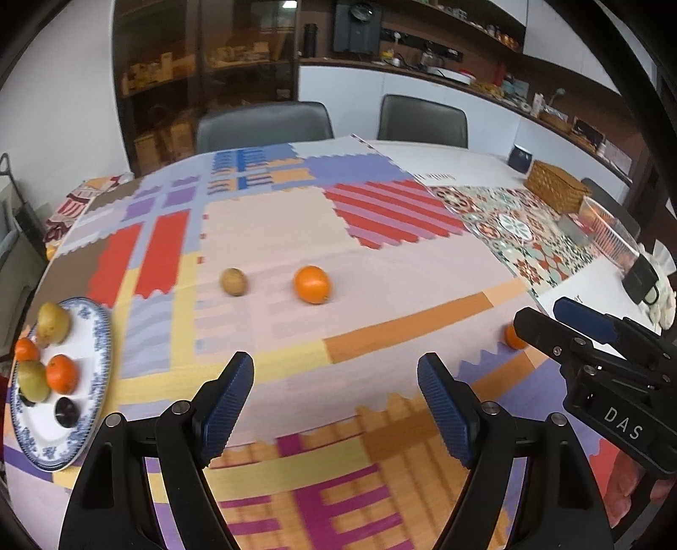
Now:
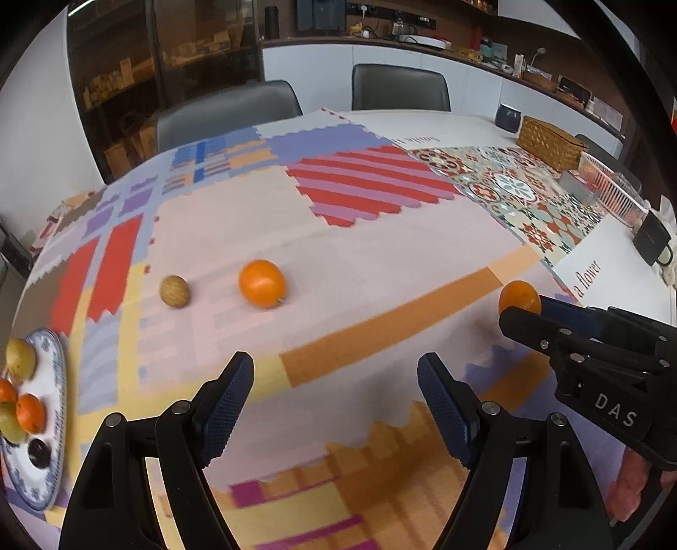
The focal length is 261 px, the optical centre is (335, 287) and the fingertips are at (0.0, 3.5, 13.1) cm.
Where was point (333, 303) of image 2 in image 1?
[364, 305]
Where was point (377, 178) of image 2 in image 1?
[400, 210]
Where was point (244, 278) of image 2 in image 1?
[300, 278]
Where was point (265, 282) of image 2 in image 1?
[318, 283]
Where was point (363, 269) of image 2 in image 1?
[387, 283]
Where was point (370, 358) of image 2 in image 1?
[390, 348]
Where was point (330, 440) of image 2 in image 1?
[359, 404]
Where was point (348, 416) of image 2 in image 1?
[373, 388]
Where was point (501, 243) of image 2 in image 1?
[496, 274]
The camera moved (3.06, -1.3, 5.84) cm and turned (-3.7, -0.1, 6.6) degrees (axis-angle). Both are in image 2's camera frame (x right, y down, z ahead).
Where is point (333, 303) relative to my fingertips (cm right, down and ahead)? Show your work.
In image 1: (364, 305)
Lens distortion: small
Without the rotation = (364, 305) rotated by (3.7, 0.1, -6.6) degrees = (365, 285)
Parallax in x = 365 - 333 = 32 px
Pixels from centre = 365 - 335 = 30 px
Depth = (focal length * move right - pixels from centre * move ahead) / parallax = (261 * 3.06 - 30 * 5.84) / 32 = (798.66 - 175.2) / 32 = 623.46 / 32 = 19.5 cm
Right of the camera = (x - centre x) * depth / focal length = (333 - 335) * 19.5 / 261 = -0.1 cm
Down from the camera = (y - centre y) * depth / focal length = (303 - 287) * 19.5 / 261 = 1.2 cm
Offset = (right, down, depth) - fingertips = (-0.1, 1.2, 19.5) - (0.0, 3.5, 13.1) = (-0.1, -2.3, 6.4) cm
Is that point where the fingertips would close? no
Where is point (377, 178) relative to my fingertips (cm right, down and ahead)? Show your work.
In image 1: (400, 210)
Lens distortion: too large to triangulate
Depth by eye: about 30.6 cm
Right of the camera: about 5.3 cm
Down from the camera: about -13.9 cm
Offset = (right, down, depth) - fingertips = (5.3, -13.9, 30.6) - (0.0, 3.5, 13.1) = (5.3, -17.4, 17.5) cm
Is that point where the fingertips would close? no
